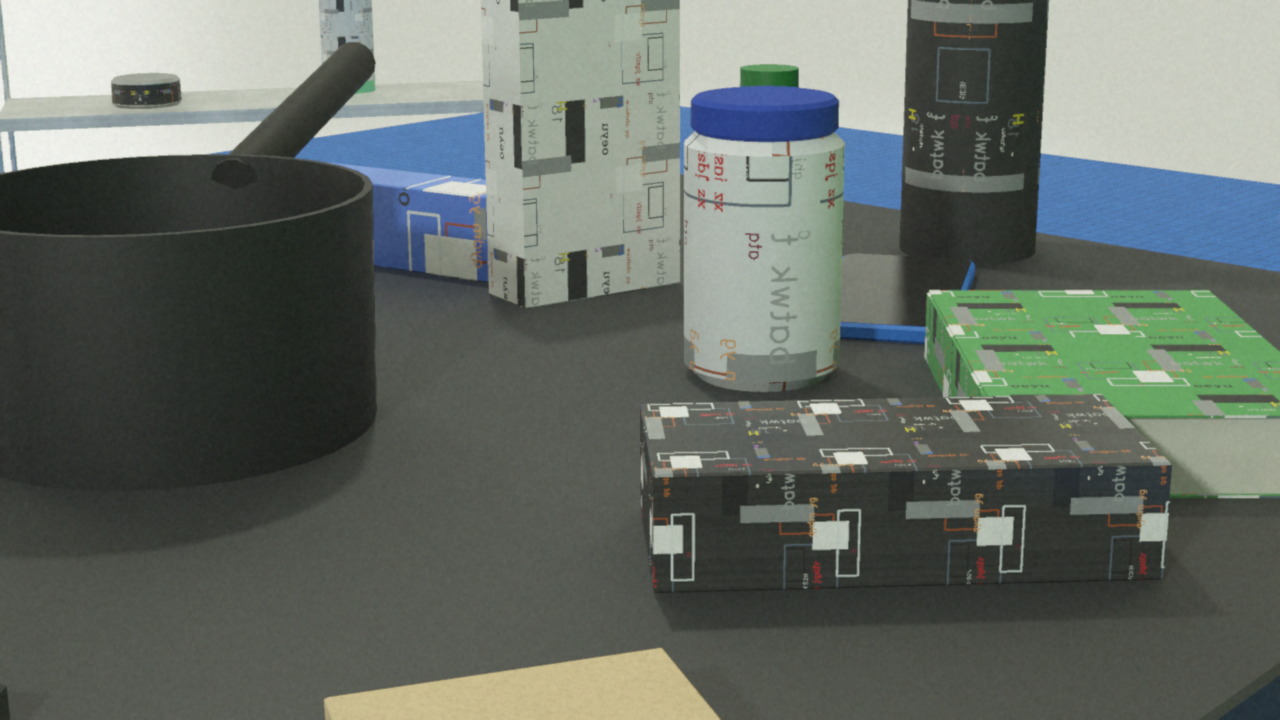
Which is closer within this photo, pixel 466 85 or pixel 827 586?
pixel 827 586

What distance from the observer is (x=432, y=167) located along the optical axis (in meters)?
5.50

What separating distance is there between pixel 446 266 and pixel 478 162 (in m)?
4.63

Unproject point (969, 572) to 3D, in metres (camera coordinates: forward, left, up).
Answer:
(0.589, -0.104, -0.067)

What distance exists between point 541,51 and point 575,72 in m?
0.02

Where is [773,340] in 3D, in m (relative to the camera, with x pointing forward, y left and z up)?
(0.780, -0.056, 0.008)

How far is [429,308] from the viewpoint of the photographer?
93.2 centimetres

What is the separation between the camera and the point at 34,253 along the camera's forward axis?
2.148 feet

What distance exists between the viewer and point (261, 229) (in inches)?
26.34

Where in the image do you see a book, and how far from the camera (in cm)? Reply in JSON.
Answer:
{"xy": [1132, 361], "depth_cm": 72.3}

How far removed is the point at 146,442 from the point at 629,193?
1.130ft

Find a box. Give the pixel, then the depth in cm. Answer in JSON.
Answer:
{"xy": [899, 493], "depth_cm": 58.0}

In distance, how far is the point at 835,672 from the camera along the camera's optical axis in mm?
531

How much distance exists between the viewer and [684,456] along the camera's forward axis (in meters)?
0.59

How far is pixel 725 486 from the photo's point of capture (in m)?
0.58

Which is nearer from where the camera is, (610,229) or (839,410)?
(839,410)

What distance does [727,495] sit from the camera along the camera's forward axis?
57.7cm

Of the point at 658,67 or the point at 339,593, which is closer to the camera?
the point at 339,593

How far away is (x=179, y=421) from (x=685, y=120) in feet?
18.82
